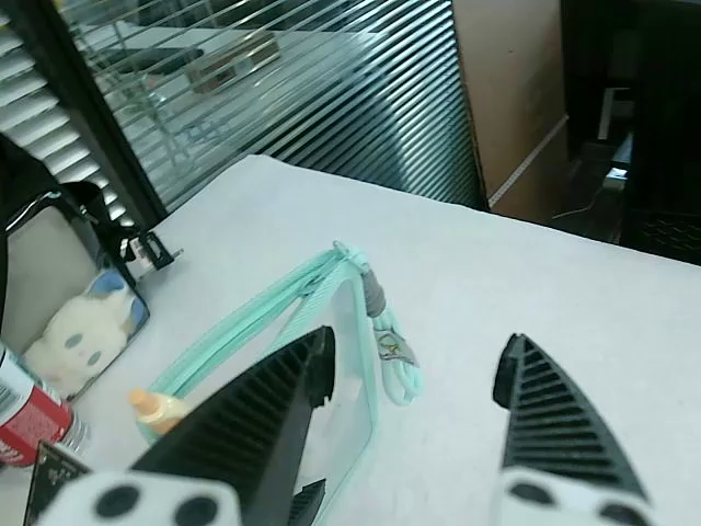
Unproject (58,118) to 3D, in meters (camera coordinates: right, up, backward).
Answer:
(-0.359, 0.172, -0.589)

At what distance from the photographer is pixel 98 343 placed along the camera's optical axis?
46.7 cm

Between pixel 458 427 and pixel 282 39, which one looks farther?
pixel 282 39

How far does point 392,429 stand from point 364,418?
0.080ft

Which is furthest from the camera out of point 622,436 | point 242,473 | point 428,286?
point 428,286

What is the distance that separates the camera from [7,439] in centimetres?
36.9

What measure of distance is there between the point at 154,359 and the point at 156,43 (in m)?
0.437

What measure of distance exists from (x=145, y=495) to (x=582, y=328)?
40.6 cm

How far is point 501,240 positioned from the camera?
50.7 centimetres

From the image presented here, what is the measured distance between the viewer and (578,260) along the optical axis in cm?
46.9

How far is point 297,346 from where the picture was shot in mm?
125

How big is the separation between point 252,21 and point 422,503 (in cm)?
71.1

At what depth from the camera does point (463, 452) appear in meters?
0.361

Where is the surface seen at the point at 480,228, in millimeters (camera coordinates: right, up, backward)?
(128, 37, -526)

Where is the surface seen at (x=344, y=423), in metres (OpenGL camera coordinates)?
(-0.012, -0.122, -0.377)

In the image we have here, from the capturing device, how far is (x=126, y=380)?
47.3cm

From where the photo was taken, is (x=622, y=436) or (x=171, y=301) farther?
(x=171, y=301)

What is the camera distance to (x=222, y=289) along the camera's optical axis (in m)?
0.537

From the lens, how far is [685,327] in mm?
398

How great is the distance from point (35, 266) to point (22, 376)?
0.100 metres

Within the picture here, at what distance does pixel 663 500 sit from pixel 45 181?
0.526 meters

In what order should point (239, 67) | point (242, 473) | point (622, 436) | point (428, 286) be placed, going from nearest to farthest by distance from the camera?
point (242, 473) → point (622, 436) → point (428, 286) → point (239, 67)

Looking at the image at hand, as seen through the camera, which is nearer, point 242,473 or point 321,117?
point 242,473
